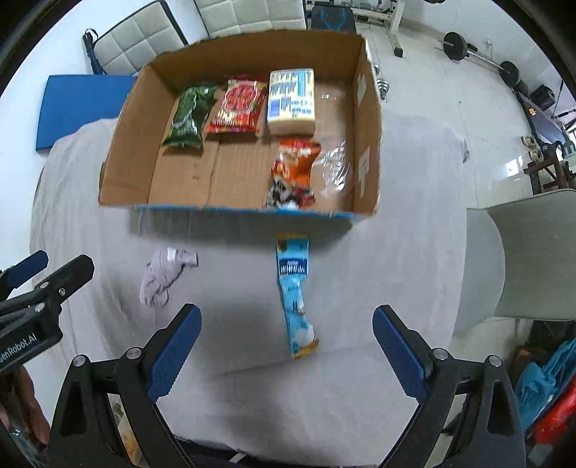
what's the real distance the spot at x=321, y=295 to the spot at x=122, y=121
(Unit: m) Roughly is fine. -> 0.37
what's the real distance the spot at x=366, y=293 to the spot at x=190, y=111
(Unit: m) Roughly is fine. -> 0.35
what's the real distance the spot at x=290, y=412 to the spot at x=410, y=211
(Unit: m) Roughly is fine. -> 0.35
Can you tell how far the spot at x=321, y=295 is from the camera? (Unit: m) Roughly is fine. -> 0.28
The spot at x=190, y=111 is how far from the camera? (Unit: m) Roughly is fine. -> 0.25
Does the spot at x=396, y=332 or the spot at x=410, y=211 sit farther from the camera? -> spot at x=410, y=211
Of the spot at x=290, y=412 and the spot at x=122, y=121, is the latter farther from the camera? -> no
